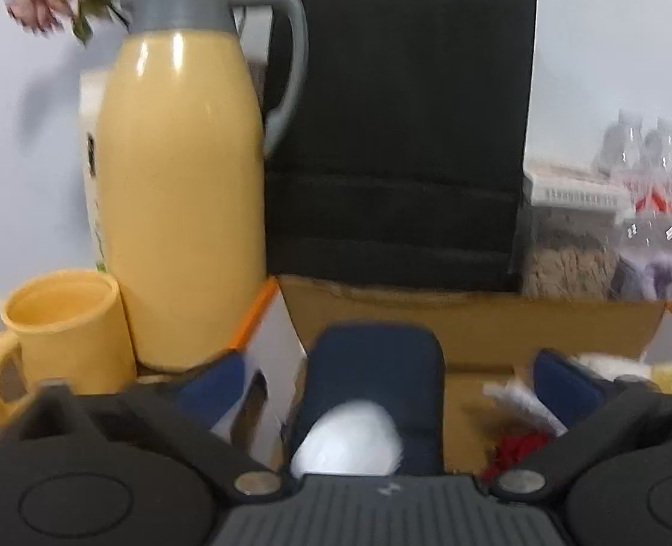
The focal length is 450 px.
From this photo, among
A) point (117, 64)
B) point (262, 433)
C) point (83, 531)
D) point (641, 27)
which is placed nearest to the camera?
point (83, 531)

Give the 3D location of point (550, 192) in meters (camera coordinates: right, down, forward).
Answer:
(0.184, -0.069, 0.353)

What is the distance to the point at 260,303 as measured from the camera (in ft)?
0.96

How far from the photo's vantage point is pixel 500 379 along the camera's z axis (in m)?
0.33

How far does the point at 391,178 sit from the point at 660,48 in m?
0.41

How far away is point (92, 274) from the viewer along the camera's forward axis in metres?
0.31

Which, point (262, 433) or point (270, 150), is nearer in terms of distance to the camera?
point (262, 433)

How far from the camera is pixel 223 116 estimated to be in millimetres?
292

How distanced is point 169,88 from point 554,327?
0.33 meters

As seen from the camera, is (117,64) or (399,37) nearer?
(117,64)

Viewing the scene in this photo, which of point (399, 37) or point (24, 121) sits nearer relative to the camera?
point (399, 37)

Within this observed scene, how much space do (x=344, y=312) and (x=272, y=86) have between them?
22.8 cm

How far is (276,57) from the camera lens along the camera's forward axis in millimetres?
393

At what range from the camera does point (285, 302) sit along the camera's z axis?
0.34 metres

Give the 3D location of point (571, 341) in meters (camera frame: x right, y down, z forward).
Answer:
(0.186, 0.058, 0.322)

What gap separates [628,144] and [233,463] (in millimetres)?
554

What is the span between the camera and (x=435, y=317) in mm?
327

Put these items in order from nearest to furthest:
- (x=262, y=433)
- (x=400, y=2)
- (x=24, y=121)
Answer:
(x=262, y=433) → (x=400, y=2) → (x=24, y=121)

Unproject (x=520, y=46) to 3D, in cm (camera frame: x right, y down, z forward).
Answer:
(16.3, -20.4, 34.3)

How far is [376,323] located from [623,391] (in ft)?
0.55

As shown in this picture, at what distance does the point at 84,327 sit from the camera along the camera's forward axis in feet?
0.84

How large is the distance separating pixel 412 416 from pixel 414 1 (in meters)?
0.35

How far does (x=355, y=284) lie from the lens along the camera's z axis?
45.5 cm
